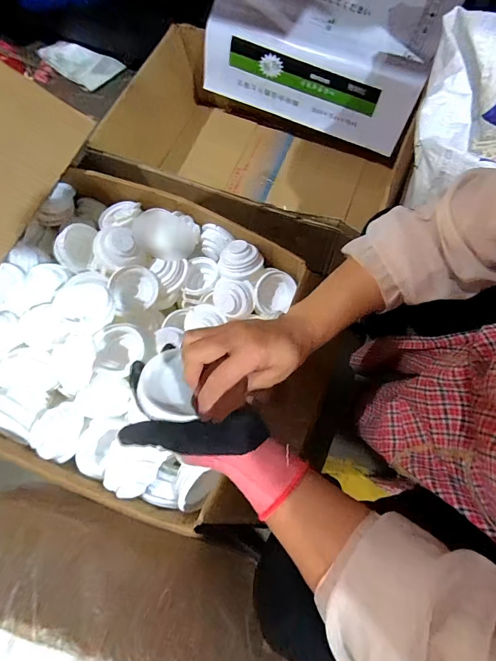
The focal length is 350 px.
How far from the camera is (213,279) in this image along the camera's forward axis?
70.7 centimetres

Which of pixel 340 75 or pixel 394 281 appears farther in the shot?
pixel 340 75

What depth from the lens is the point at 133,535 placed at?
0.523m

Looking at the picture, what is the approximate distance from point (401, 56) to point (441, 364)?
81.6 cm

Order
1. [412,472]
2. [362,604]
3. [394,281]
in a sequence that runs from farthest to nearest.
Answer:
1. [412,472]
2. [394,281]
3. [362,604]

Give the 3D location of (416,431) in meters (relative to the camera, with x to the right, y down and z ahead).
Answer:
(0.236, 0.135, 0.490)

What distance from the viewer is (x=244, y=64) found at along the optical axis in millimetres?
879

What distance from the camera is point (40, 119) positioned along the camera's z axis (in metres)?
0.608

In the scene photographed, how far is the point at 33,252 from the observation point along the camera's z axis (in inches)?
26.71

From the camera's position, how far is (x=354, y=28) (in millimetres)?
788

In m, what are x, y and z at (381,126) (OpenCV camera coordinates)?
(0.367, -0.563, 0.876)

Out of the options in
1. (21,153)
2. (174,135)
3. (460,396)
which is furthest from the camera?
(174,135)

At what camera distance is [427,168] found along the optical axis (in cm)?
57.9

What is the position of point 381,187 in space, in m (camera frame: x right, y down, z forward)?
(0.439, -0.475, 1.070)

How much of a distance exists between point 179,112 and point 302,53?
1.426 feet

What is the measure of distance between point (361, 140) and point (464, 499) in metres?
0.899

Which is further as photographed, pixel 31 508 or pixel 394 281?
pixel 31 508

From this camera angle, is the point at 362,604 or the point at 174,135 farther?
the point at 174,135

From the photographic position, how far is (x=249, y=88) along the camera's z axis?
929 millimetres

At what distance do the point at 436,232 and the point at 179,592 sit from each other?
50.6cm

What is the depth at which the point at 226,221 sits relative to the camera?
61.8cm

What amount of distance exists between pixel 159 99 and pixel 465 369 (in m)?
1.117

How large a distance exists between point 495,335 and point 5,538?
2.040 feet
